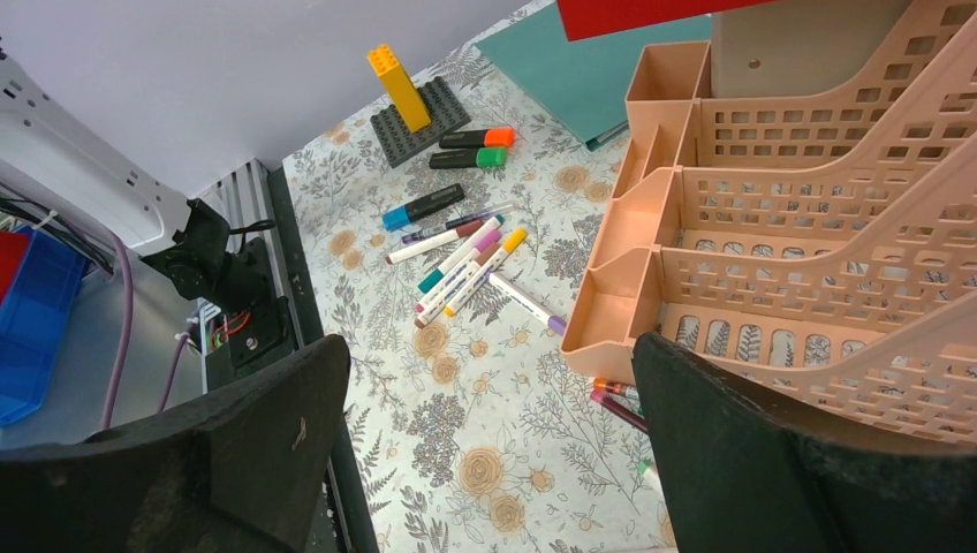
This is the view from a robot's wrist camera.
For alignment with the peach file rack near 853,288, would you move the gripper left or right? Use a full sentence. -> From the hand's current position, the peach file rack near 853,288 is to the right.
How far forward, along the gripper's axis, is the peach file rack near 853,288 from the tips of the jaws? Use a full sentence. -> Depth-wise, along the approach, the peach file rack near 853,288 lies in front of the fingers by 0.131 m.
